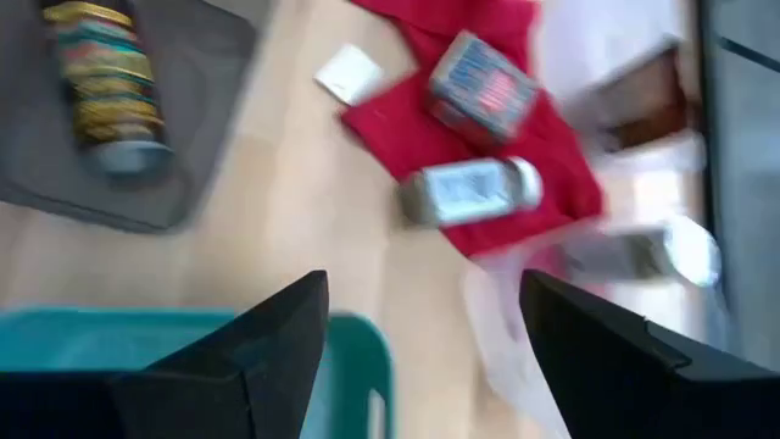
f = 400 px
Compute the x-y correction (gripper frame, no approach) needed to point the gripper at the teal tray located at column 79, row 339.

Left: 204mm; down: 100mm.

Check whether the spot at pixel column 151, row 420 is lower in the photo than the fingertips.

Yes.

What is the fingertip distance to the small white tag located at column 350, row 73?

273mm.

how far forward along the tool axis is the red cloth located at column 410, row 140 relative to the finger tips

247mm.

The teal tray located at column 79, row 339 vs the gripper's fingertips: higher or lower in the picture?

Lower.

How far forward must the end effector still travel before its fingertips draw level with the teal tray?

106mm.

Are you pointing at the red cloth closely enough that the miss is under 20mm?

Yes.

